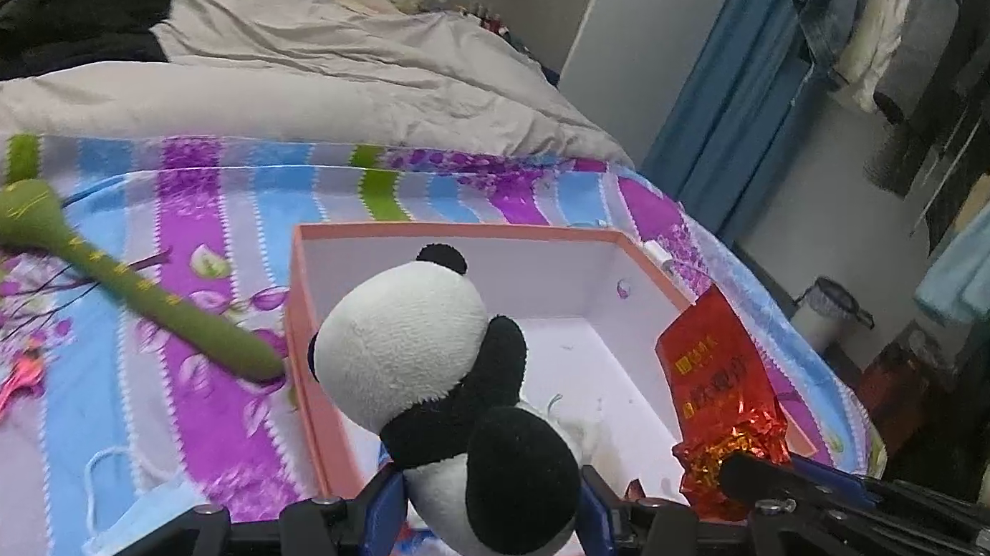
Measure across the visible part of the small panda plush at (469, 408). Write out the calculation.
True size ≈ 4.6 cm
Edges: (396, 465), (524, 367)
Apparent size = √((524 − 396)² + (465 − 367)²) = 161 px
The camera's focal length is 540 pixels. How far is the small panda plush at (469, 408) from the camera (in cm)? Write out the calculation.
Depth = focal length × true size ÷ apparent size = 540 × 4.6 ÷ 161 = 15.4 cm
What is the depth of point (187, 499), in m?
0.307
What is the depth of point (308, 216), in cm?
58.9
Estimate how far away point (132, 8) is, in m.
0.683
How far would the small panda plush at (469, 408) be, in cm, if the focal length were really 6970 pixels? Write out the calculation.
Depth = focal length × true size ÷ apparent size = 6970 × 4.6 ÷ 161 = 199.1 cm
